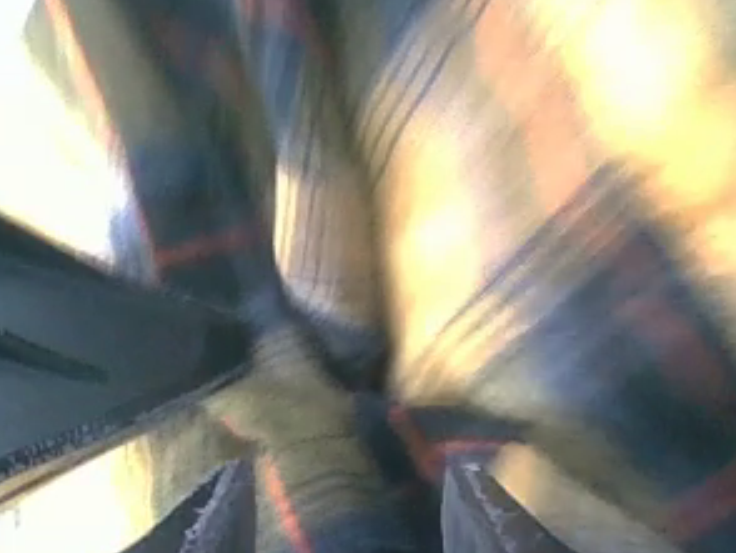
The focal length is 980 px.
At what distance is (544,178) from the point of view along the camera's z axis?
0.157 metres

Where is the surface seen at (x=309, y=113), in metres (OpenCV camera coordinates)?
(-0.012, -0.033, 0.205)

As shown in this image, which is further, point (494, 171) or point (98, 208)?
point (98, 208)

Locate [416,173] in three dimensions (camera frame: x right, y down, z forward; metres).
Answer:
(0.009, -0.019, 0.189)

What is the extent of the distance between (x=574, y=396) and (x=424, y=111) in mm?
60

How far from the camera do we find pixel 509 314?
0.554 ft

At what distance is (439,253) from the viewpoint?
0.185 metres

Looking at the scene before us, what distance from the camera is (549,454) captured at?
0.553 feet

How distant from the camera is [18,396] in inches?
7.35

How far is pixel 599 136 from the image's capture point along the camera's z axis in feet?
0.477

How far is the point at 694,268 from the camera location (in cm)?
13.4

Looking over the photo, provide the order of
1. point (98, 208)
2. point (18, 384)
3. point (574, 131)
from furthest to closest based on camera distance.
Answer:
point (98, 208)
point (18, 384)
point (574, 131)

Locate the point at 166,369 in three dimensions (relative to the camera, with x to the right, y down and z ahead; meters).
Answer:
(-0.043, 0.019, 0.209)

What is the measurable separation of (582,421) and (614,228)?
3.4cm

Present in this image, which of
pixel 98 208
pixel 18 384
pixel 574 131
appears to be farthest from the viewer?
pixel 98 208

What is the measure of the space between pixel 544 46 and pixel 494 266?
3.7cm

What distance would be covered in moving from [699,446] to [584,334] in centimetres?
2.6

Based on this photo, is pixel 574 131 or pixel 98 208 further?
pixel 98 208

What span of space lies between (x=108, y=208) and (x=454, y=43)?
104 mm

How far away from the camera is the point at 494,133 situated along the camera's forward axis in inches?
6.60

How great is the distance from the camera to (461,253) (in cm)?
17.8

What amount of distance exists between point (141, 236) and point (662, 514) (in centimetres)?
13.6

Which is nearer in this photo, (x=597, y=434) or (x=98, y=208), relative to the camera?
(x=597, y=434)
